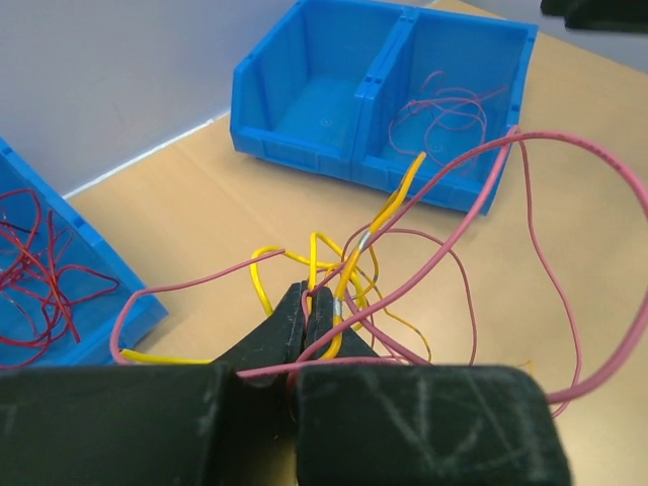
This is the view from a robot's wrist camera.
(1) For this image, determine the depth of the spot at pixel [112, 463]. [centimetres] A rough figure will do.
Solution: 3 cm.
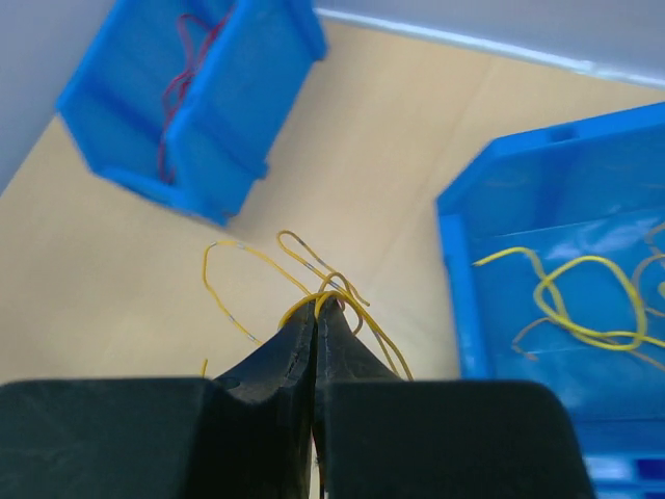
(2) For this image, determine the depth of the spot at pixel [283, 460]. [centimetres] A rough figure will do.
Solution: 6 cm.
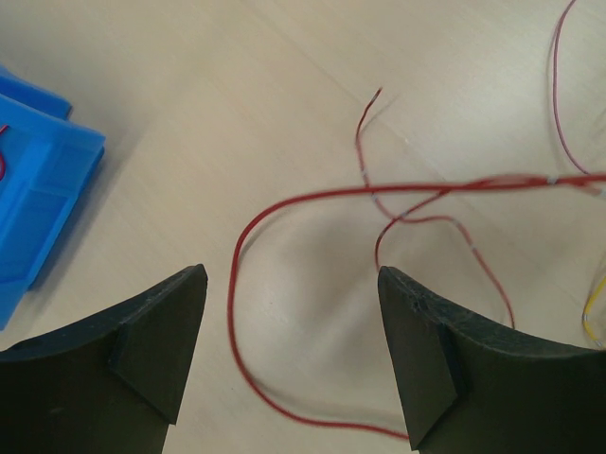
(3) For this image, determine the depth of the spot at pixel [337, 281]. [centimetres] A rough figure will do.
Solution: 21 cm.
